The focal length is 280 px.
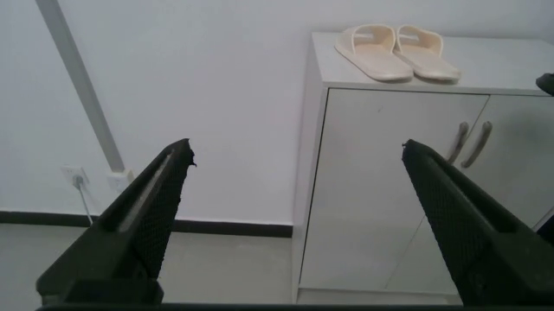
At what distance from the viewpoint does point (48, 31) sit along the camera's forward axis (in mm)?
535

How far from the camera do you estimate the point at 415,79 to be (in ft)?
1.155

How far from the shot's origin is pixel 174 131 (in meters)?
0.672

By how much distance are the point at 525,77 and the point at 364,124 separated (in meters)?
0.231

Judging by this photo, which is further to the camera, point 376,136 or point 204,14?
point 204,14

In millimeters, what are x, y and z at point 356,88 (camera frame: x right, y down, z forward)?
(98, -86, 344)

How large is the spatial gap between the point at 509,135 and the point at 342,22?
334mm

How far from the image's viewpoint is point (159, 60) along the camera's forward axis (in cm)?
56.9

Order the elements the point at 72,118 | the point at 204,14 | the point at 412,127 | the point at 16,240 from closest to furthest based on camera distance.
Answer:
the point at 412,127
the point at 204,14
the point at 72,118
the point at 16,240

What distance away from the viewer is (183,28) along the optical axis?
53.4 centimetres

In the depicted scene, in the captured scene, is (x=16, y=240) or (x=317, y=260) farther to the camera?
(x=16, y=240)

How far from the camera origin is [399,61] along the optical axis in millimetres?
364

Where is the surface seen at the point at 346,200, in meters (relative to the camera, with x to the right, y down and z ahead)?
(0.118, 0.072, 0.472)

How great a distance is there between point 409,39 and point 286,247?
26.39 inches

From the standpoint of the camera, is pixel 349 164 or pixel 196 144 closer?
pixel 349 164

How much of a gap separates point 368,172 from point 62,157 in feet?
2.500

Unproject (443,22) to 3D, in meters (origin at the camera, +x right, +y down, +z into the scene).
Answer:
(0.319, -0.258, 0.529)

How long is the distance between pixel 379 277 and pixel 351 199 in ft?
0.996

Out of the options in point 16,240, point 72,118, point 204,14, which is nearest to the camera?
point 204,14

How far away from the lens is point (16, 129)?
0.677 m

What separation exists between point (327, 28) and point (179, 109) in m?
0.360

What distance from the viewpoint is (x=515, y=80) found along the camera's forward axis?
0.367 meters

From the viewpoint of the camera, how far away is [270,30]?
537mm
